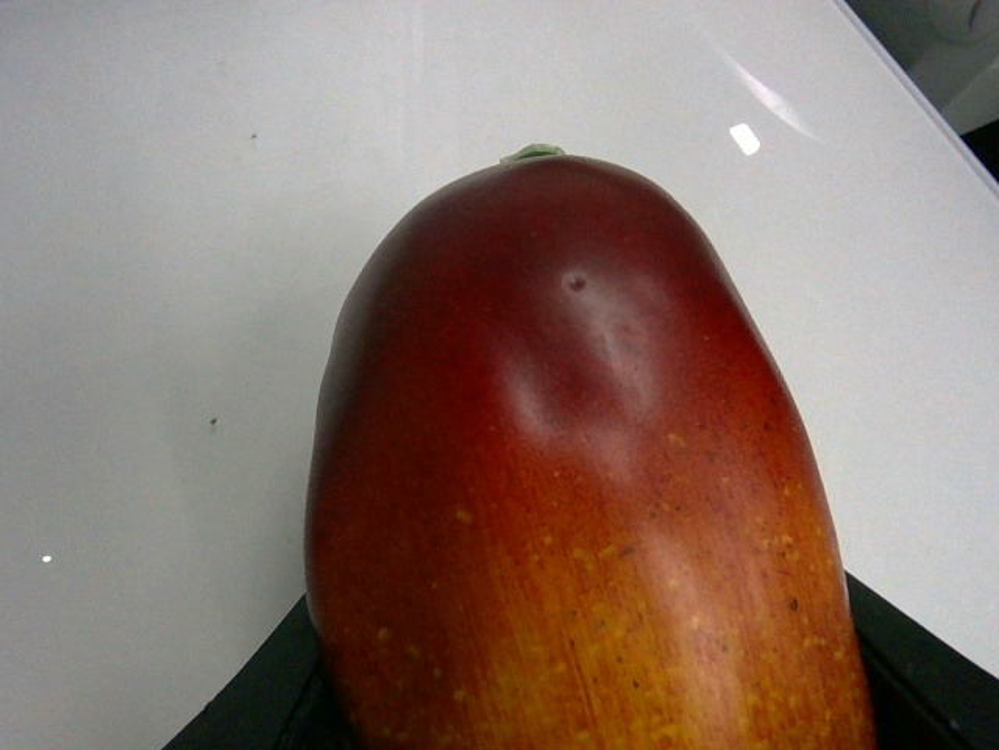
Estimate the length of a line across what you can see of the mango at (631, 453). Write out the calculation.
Real span ≈ 5.6 cm
Endpoints: (316, 453), (810, 453)
Span in the image = 810 - 316 = 494 px
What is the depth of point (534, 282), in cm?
6.8
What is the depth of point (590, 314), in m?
0.067
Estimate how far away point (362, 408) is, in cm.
6.8
